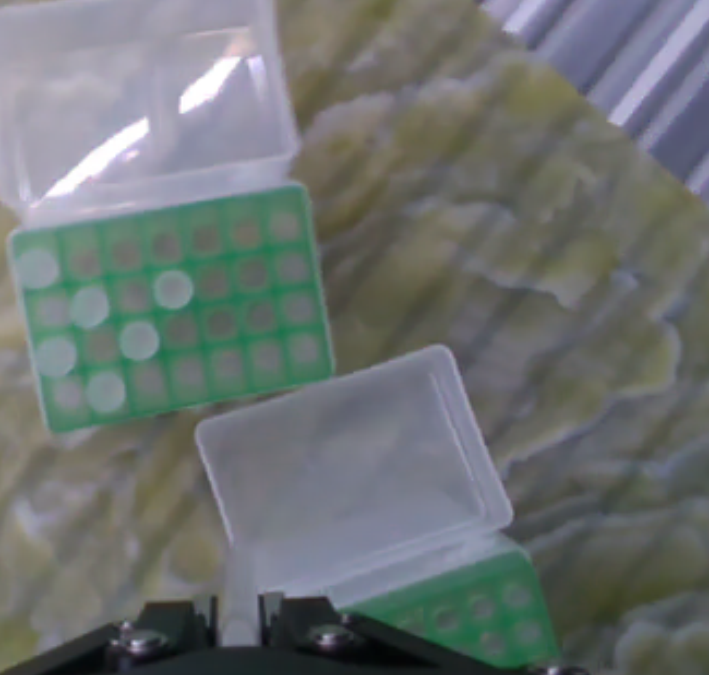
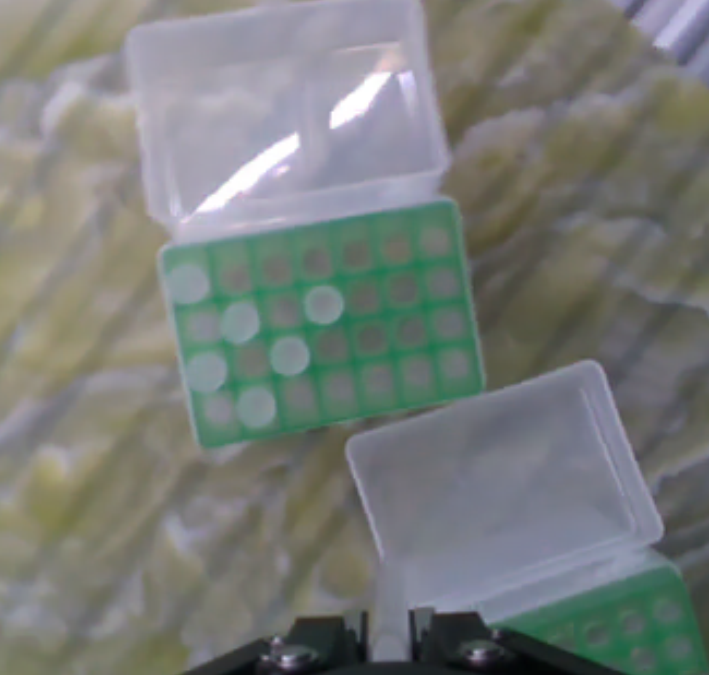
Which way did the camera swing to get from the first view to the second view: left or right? left
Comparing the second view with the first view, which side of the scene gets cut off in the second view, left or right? right
